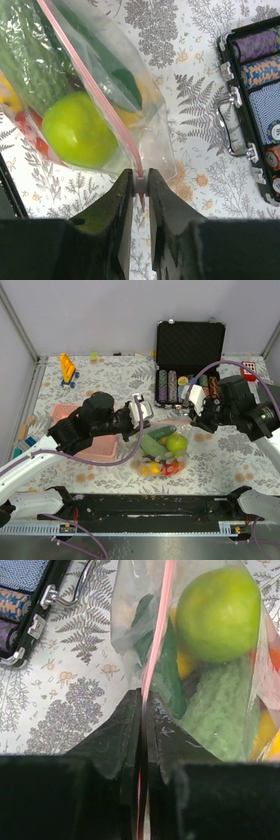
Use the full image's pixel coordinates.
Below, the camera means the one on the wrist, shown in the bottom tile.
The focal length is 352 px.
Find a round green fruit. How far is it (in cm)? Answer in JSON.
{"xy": [218, 611], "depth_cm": 24.5}
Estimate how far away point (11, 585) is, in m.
0.489
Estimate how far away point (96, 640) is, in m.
0.469
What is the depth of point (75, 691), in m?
0.452
